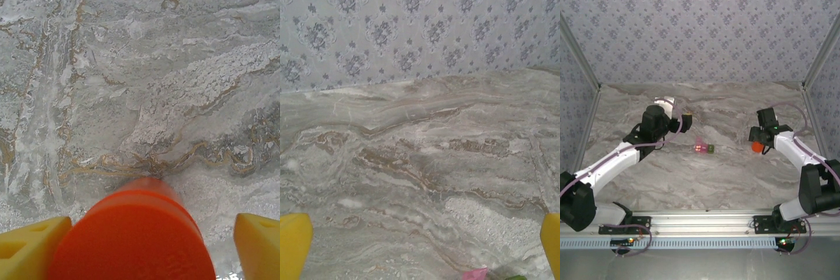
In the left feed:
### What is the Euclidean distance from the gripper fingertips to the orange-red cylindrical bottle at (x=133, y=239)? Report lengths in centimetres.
~2.6 centimetres

